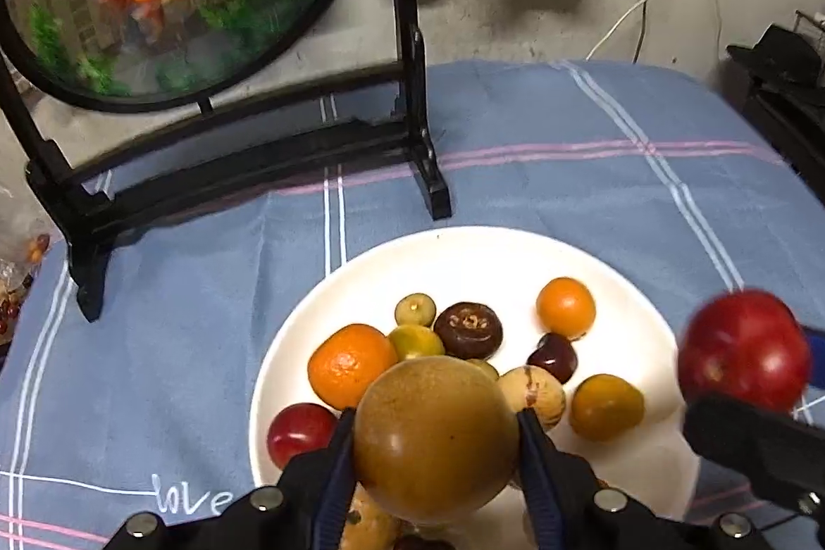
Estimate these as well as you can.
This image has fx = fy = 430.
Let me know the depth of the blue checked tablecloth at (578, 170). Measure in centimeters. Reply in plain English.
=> In camera coordinates, the blue checked tablecloth at (578, 170) has a depth of 36.6cm.
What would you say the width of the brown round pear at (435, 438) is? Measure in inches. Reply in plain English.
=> The estimated width of the brown round pear at (435, 438) is 1.7in.
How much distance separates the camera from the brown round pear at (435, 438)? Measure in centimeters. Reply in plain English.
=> Looking through the camera, the brown round pear at (435, 438) is about 9.8cm away.
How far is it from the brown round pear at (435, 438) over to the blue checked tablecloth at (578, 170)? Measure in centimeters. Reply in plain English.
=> The segment joining the brown round pear at (435, 438) and the blue checked tablecloth at (578, 170) has a length of 33.5cm.
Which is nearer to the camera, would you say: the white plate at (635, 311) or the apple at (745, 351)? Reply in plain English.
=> Between the white plate at (635, 311) and the apple at (745, 351), the lens is nearest to the apple.
